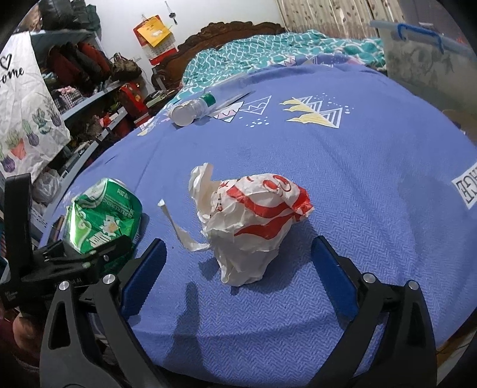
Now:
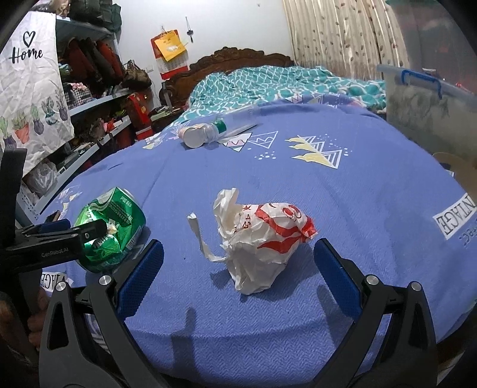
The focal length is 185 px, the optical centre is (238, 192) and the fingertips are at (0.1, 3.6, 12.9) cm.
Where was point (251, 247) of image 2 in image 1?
[227, 235]
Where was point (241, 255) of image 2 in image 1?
[221, 243]
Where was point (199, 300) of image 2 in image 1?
[188, 294]
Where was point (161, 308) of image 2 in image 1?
[152, 304]
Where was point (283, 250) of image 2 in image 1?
[269, 235]
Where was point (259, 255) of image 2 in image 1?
[239, 243]
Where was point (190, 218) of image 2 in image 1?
[160, 205]
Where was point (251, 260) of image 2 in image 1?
[233, 248]
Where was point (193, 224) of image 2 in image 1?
[165, 211]
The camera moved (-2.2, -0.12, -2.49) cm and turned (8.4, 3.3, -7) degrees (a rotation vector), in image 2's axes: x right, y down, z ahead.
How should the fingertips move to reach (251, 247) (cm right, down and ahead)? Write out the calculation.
In image 1: (227, 235)
Lens distortion: small
Corrected for the turn = (227, 235) rotated by (-8.4, -3.3, 7) degrees = (208, 263)
Parallax in x = 208 - 251 = -43 px
Pixels from centre = 208 - 238 = -30 px
Depth = (focal length * move right - pixels from centre * move ahead) / parallax = (185 * (-2.2) - (-30) * (-2.49)) / (-43) = (-407 - 74.7) / (-43) = -481.7 / (-43) = 11.2 cm
Right of the camera: about 0.8 cm
Down from the camera: about 3.5 cm
Offset = (right, down, depth) - fingertips = (0.8, 3.5, 11.2) - (0.1, 3.6, 12.9) = (0.7, -0.1, -1.7) cm
Between the fingers? yes
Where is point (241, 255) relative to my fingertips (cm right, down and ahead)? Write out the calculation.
In image 1: (221, 243)
Lens distortion: small
Corrected for the turn = (221, 243) rotated by (-8.4, -3.3, 7) degrees = (201, 271)
Parallax in x = 201 - 241 = -40 px
Pixels from centre = 201 - 238 = -37 px
Depth = (focal length * move right - pixels from centre * move ahead) / parallax = (185 * (-2.2) - (-37) * (-2.49)) / (-40) = (-407 - 92.13) / (-40) = -499.13 / (-40) = 12.5 cm
Right of the camera: about 0.2 cm
Down from the camera: about 4.5 cm
Offset = (right, down, depth) - fingertips = (0.2, 4.5, 12.5) - (0.1, 3.6, 12.9) = (0.1, 0.9, -0.4) cm
Between the fingers? yes
